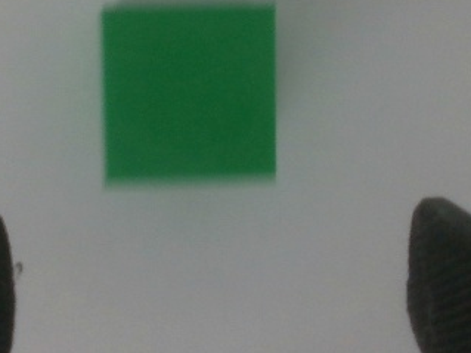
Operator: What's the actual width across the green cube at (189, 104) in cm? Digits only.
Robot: 4.6
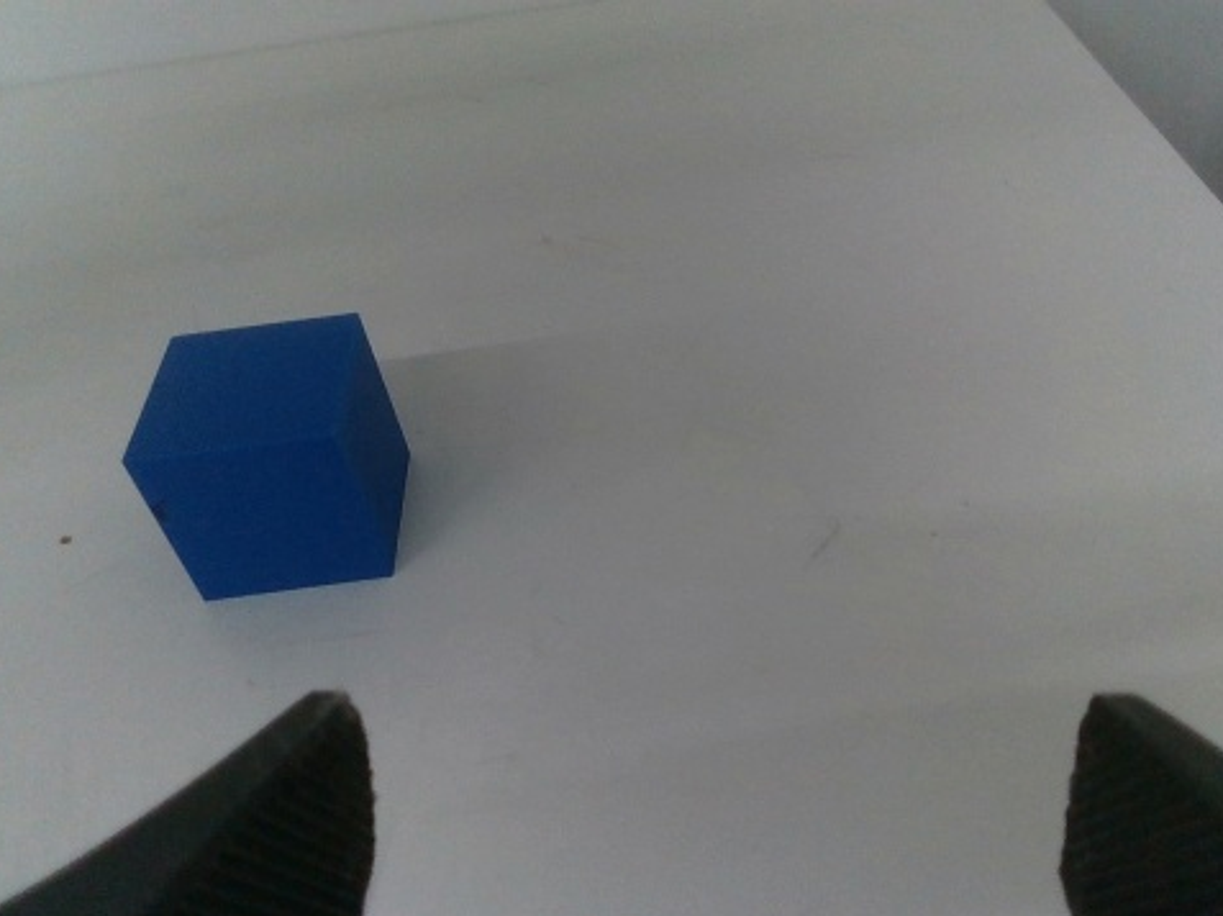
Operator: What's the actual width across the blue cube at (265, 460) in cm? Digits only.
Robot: 7.4
